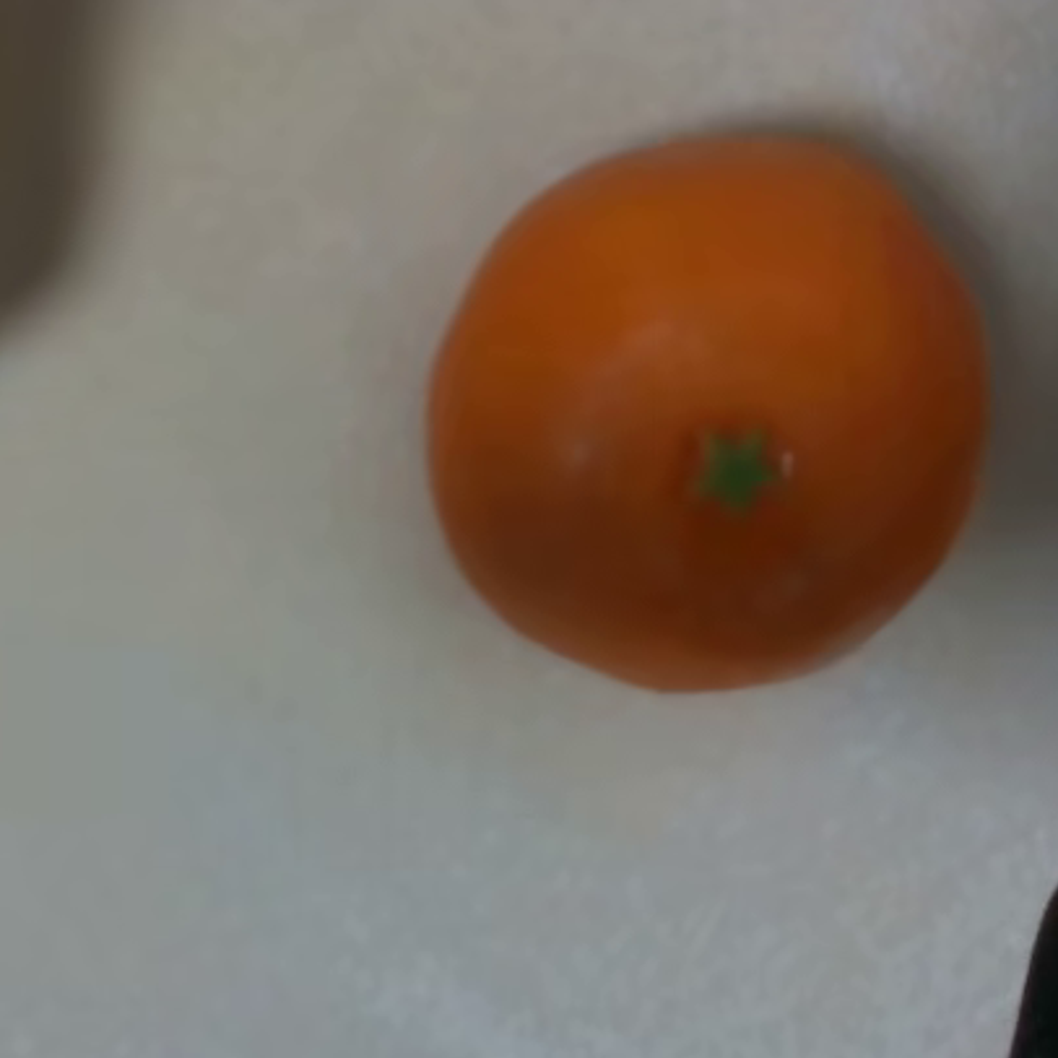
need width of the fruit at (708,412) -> 72 mm
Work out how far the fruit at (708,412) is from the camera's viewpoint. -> 193 mm
